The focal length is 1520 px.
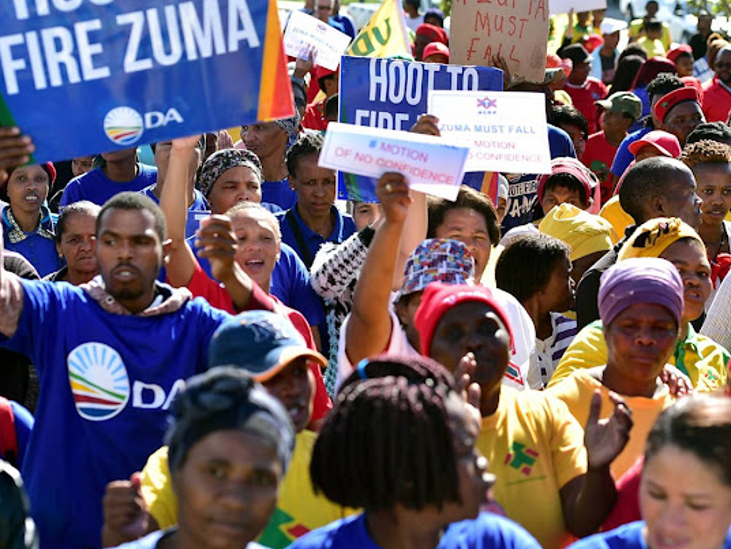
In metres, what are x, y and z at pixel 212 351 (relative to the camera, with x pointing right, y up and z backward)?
(-0.40, -0.20, -4.00)

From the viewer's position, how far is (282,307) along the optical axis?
16.4 ft

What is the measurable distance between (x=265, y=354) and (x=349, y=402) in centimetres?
69

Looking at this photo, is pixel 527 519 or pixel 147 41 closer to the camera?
pixel 527 519

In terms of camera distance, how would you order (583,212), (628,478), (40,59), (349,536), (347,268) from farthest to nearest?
(583,212), (347,268), (40,59), (628,478), (349,536)

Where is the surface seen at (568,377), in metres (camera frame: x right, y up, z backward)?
(0.61, -0.31, -4.61)

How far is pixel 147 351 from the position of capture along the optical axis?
445 cm

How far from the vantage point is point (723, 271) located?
673cm

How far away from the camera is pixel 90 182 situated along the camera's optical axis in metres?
7.38

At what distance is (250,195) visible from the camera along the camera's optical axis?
6648 millimetres

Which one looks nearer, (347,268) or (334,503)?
(334,503)

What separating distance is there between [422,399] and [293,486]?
0.62 metres

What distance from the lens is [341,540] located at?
321 cm

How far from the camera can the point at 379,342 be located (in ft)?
14.8

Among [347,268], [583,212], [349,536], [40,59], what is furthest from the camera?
[583,212]

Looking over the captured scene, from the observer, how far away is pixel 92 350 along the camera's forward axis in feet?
14.5

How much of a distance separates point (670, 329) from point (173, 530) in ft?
6.37

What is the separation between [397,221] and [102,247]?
89 cm

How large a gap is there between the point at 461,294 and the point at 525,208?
13.2ft

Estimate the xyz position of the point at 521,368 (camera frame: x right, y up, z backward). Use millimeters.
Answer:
(531, -318, -5169)

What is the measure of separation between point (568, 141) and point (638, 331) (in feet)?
15.0

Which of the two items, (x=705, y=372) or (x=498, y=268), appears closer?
(x=705, y=372)

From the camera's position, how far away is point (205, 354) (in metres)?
4.47
